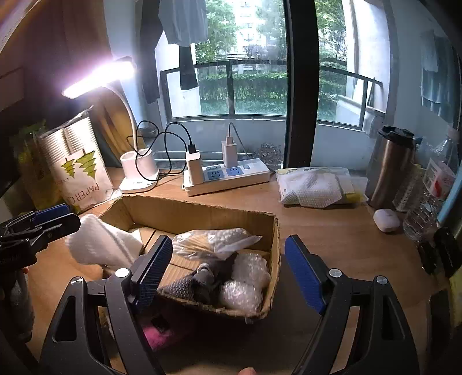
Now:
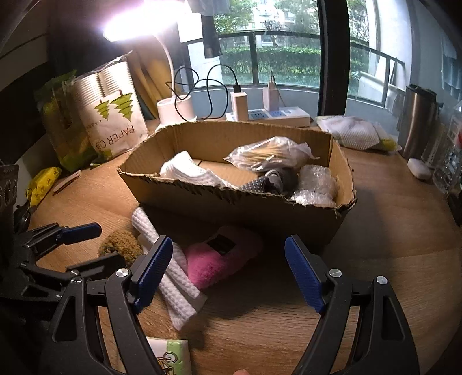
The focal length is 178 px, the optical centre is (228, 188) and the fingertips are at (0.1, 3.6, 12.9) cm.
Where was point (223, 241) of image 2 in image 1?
[162, 321]
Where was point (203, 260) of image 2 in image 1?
[148, 333]
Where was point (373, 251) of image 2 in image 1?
[311, 326]
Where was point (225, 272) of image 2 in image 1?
[164, 344]
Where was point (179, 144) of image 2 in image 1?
[135, 212]
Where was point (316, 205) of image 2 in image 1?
[229, 314]
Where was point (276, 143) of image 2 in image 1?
[207, 239]
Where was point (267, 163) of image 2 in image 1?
[202, 254]
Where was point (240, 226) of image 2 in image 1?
[178, 308]
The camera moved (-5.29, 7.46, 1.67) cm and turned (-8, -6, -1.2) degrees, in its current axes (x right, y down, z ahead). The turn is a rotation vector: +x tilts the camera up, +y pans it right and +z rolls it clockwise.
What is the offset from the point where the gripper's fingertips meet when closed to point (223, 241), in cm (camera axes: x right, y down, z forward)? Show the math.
Same point in image 1: (162, 321)
Lens distortion: too large to triangulate
Estimated depth ≈ 14.8 cm
Right of the camera ≈ -0.4 cm
Down from the camera ≈ 4.6 cm
From the fingertips = (right, down, depth) − fingertips = (-0.4, 4.6, 14.8) − (0.1, 3.6, 12.9) = (-0.5, 1.0, 1.9) cm
Between the fingers? no
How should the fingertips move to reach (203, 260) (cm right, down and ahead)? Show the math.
Same point in image 1: (148, 333)
Lens distortion: too large to triangulate
Estimated depth ≈ 13.4 cm
Right of the camera ≈ -2.0 cm
Down from the camera ≈ 5.8 cm
From the fingertips = (right, down, depth) − fingertips = (-2.0, 5.8, 13.4) − (0.1, 3.6, 12.9) = (-2.1, 2.2, 0.5) cm
Between the fingers? no
